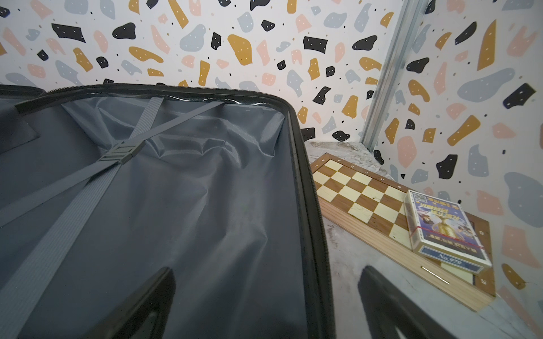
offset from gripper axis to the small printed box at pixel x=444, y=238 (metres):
0.186 right, then 0.064 down
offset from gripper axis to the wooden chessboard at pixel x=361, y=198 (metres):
0.130 right, then 0.068 down
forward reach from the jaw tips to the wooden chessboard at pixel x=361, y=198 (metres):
0.162
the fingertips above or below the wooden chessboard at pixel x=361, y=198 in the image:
below
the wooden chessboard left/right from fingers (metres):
0.130 right
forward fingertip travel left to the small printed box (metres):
0.089
